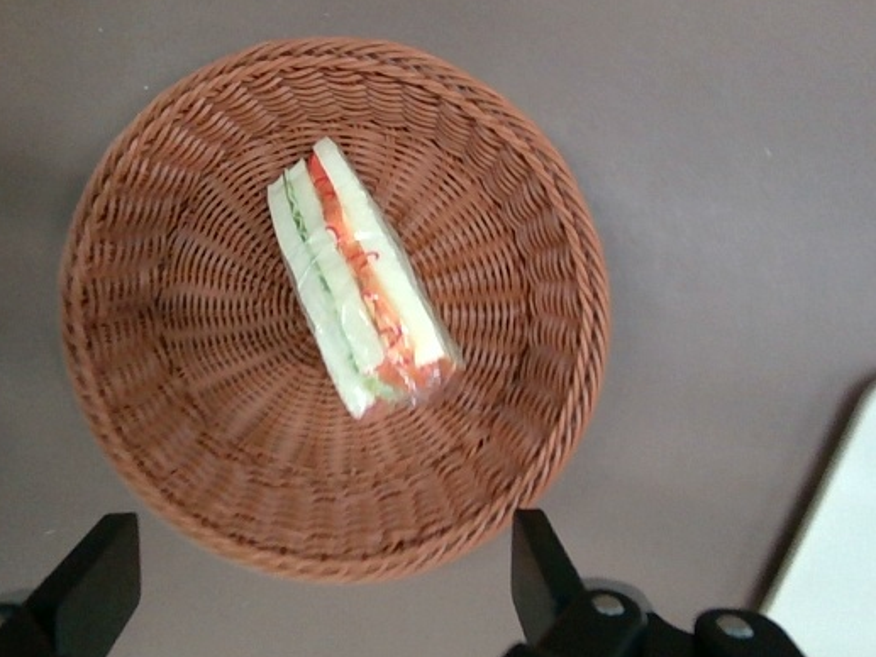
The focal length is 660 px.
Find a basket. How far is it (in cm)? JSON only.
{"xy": [178, 358], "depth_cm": 39.8}
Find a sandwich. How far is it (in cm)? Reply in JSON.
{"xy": [356, 281], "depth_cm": 29.4}
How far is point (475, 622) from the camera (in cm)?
42.4
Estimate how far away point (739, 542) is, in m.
0.42
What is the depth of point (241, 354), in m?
0.39
